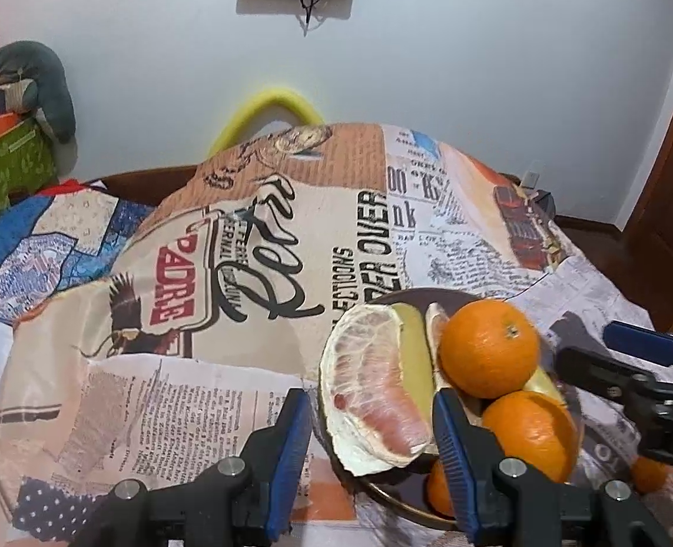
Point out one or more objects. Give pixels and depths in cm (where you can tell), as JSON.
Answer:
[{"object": "smaller orange", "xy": [441, 490]}, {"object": "printed tablecloth", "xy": [197, 340], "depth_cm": 24.4}, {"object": "pomelo wedge", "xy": [374, 393], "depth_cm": 19.1}, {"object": "top orange", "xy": [488, 348], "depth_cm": 18.6}]

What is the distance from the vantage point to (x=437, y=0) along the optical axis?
1071 millimetres

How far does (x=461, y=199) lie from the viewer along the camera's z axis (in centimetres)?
54.0

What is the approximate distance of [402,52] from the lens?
121.3 centimetres

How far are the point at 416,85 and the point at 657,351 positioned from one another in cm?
142.2

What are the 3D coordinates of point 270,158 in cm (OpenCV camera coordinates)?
(-10.7, -18.4, 55.4)

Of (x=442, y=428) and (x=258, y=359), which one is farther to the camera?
(x=258, y=359)

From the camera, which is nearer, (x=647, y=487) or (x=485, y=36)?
(x=647, y=487)

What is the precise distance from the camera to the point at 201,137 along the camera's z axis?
1317 mm

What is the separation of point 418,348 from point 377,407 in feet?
0.19

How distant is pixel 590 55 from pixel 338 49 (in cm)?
121.3

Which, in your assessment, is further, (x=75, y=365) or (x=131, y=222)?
(x=131, y=222)

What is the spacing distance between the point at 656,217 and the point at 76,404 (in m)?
2.51

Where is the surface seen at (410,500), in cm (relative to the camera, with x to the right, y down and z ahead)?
(3.8, 12.4, 16.7)

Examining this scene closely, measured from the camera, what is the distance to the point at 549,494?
0.182 feet

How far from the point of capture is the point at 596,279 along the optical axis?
0.40 meters

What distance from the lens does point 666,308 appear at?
1403mm

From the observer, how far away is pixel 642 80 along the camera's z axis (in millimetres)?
1242
